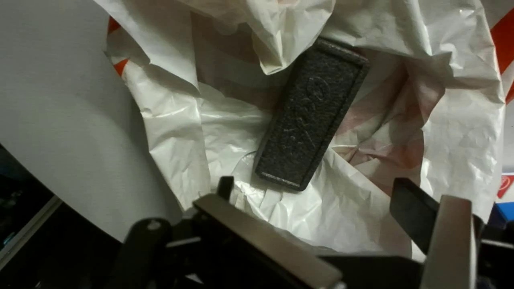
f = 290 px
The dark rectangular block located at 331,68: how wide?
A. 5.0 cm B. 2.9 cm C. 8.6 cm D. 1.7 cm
A
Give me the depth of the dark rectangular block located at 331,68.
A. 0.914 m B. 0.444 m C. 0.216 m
C
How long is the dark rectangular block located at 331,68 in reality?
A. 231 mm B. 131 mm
B
